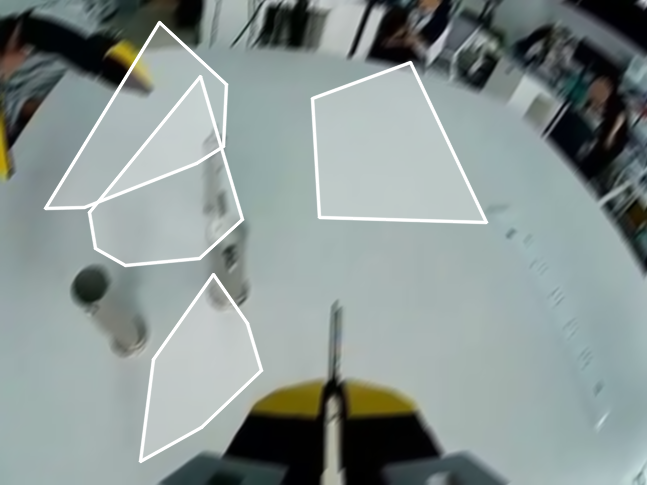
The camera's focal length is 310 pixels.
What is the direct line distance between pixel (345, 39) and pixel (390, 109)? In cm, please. Approx. 174.1 centimeters
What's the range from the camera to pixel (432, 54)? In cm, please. Approx. 197.8 centimeters
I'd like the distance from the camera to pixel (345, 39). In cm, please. Approx. 173.1 centimeters
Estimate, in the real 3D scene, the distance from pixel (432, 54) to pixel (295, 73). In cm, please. Approx. 216.6 centimeters
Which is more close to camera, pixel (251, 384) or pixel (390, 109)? Pixel (251, 384)
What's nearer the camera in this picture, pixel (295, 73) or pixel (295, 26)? Pixel (295, 73)
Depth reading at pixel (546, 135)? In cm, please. Approx. 292.8 centimeters
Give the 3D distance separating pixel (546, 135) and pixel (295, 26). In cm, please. Approx. 372.4 centimeters
